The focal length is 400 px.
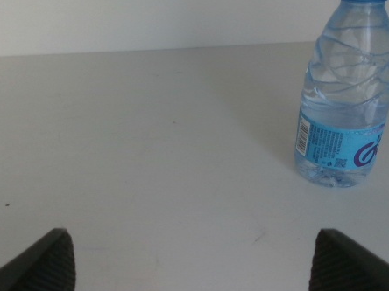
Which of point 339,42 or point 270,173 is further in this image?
point 270,173

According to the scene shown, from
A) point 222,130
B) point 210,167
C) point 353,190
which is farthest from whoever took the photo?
point 222,130

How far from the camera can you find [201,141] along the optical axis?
0.410 metres

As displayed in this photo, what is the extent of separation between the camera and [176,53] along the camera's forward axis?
60.5 cm

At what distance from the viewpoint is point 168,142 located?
409 mm

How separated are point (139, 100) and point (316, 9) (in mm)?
303

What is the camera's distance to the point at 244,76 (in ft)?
1.744

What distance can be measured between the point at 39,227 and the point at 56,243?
0.775 ft

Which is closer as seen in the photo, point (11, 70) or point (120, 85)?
point (120, 85)

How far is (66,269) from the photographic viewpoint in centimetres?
10.7

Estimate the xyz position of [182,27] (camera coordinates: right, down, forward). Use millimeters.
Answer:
(-19, -178, 600)

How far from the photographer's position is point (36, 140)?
1.368 feet

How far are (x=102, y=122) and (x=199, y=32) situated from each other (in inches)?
9.66

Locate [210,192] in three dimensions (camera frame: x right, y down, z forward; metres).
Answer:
(0.014, 0.041, 0.345)

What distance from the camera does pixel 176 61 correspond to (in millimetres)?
578

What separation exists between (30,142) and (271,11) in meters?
0.388

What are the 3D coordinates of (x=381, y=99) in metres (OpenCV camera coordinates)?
(0.135, -0.034, 0.296)

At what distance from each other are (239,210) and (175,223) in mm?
54

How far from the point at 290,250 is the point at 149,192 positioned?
12.6 centimetres

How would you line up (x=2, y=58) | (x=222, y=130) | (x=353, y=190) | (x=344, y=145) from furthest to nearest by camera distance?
1. (x=2, y=58)
2. (x=222, y=130)
3. (x=353, y=190)
4. (x=344, y=145)

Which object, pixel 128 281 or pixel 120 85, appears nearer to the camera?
pixel 128 281

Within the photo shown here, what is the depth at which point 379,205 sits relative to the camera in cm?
33.0

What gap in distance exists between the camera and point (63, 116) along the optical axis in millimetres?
457
